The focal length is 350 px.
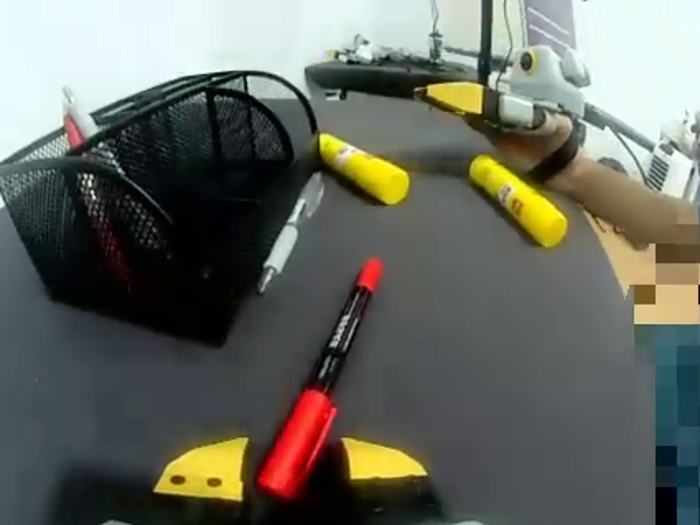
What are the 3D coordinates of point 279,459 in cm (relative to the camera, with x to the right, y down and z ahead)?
(-2.2, 6.8, 10.5)

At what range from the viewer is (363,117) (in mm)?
502

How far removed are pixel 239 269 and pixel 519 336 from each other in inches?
6.06

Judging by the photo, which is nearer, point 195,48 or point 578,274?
point 578,274

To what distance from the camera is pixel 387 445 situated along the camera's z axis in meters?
0.123

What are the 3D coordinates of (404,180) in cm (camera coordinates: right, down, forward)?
(4.4, -6.5, 27.1)

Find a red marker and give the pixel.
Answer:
(325, 369)

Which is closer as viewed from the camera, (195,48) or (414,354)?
(414,354)

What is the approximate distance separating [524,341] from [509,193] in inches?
5.82

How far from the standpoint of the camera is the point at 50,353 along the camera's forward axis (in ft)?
0.448

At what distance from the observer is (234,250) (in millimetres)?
160

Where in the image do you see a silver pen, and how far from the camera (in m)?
(290, 231), 0.223 m

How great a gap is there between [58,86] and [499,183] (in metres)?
0.598

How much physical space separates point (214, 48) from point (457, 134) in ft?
1.996

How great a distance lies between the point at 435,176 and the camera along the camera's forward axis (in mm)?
328

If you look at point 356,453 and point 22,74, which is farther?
point 22,74

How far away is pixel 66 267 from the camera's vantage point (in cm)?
15.0

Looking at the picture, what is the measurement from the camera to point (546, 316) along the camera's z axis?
7.28 inches

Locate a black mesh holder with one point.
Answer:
(149, 203)

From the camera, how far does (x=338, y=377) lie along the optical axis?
14.5cm
